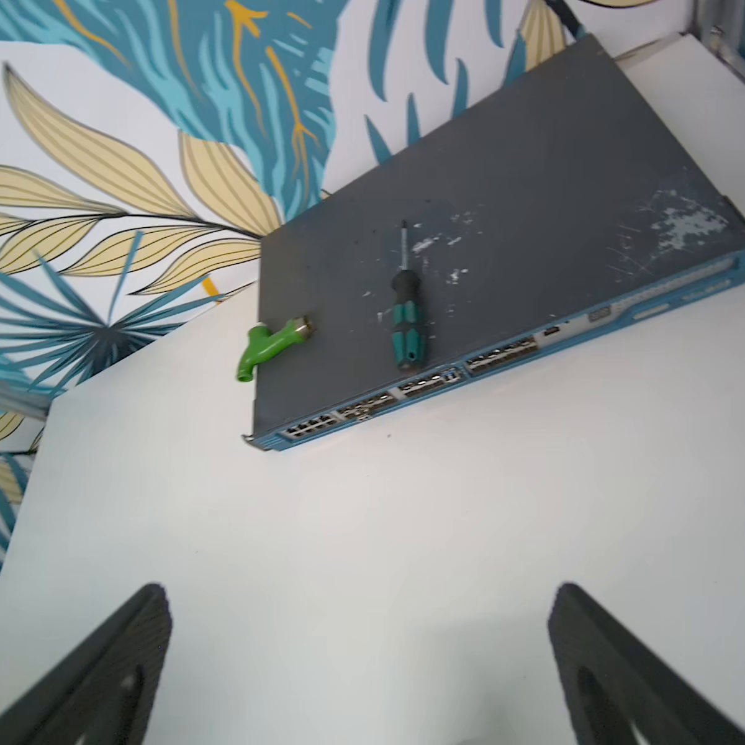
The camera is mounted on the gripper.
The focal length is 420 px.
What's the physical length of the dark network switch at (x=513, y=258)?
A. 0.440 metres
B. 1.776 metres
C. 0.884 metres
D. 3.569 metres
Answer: A
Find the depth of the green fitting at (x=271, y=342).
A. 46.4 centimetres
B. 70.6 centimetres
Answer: A
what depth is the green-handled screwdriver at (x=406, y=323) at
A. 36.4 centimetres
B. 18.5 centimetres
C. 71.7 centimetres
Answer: A
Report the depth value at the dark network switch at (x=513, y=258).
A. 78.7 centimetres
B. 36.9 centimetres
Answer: B
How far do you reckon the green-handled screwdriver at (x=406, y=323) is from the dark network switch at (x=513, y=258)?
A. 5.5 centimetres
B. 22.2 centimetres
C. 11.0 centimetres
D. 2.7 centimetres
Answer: C
